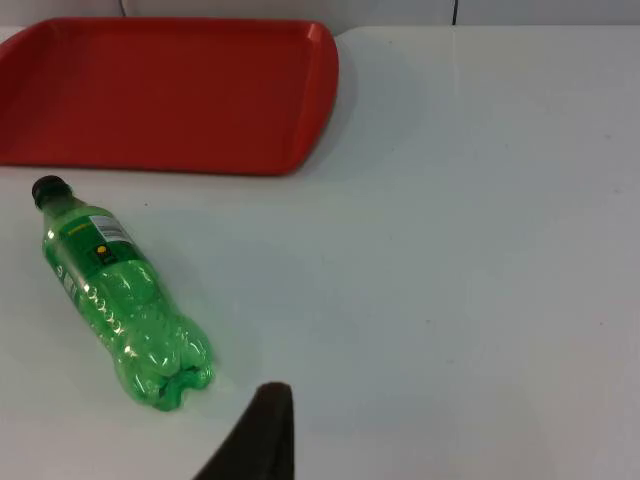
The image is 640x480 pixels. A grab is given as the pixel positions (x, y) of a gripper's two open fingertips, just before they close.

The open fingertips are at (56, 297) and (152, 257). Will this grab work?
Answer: Yes

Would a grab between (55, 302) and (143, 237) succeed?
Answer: Yes

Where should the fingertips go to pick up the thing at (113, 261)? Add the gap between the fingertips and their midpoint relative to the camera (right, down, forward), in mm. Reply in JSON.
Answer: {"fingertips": [[53, 301], [152, 247]], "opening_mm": 81, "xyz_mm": [-163, 12, 468]}

